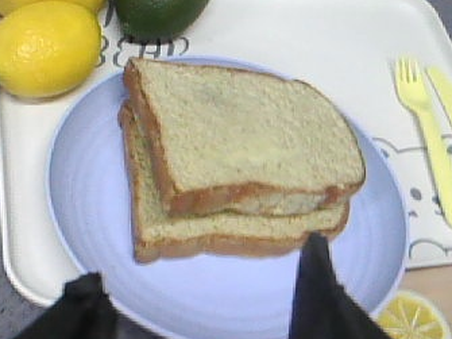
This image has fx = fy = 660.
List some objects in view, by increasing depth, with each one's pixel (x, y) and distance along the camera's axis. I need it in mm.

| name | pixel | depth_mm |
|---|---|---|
| bread slice | [157, 234] | 371 |
| bread slice | [219, 138] | 373 |

